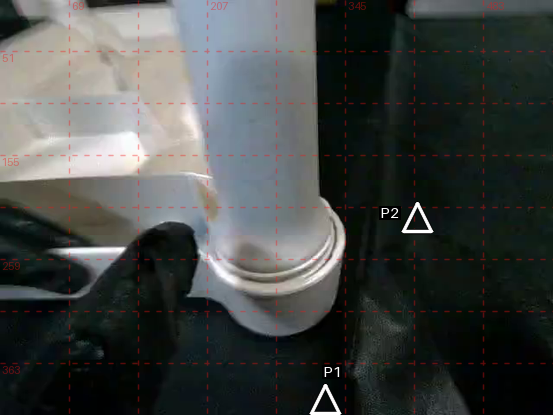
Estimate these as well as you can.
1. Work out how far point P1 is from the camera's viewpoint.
0.156 m
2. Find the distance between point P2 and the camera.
0.239 m
